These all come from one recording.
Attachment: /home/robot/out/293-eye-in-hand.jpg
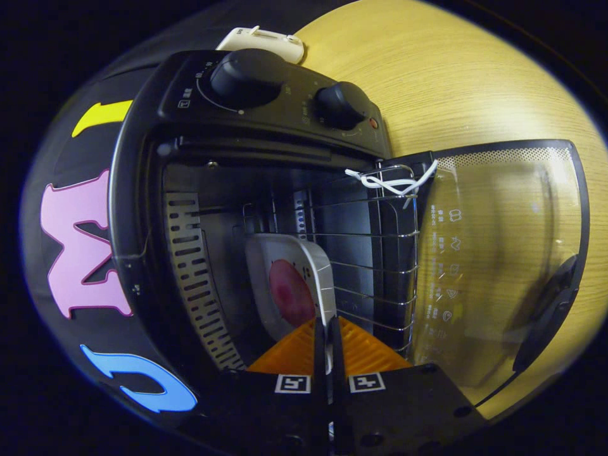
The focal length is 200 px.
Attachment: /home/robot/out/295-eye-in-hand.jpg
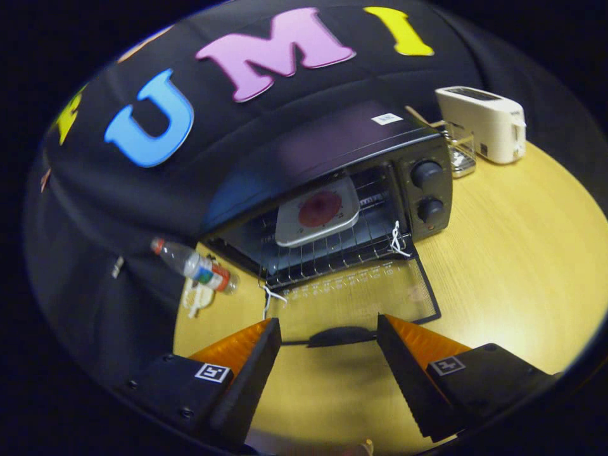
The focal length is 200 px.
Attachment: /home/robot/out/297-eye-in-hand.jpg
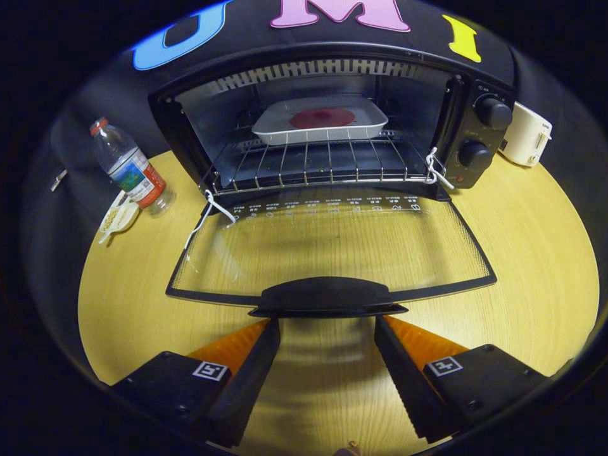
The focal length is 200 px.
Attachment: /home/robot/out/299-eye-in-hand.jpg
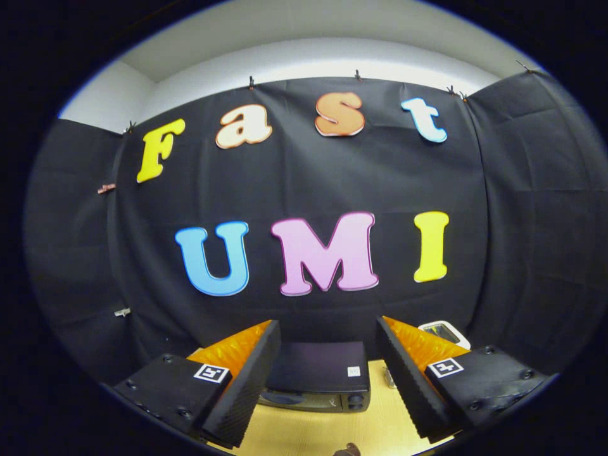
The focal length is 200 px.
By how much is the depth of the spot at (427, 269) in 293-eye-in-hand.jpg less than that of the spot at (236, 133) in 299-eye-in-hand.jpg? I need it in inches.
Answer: 23.5 inches
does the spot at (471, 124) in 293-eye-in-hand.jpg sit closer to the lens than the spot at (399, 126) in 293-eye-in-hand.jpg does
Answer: Yes
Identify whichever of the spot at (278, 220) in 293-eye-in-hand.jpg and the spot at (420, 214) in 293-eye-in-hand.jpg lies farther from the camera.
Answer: The spot at (278, 220) in 293-eye-in-hand.jpg
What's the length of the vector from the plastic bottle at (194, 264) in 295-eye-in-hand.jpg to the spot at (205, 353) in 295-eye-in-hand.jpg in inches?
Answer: 12.3 inches
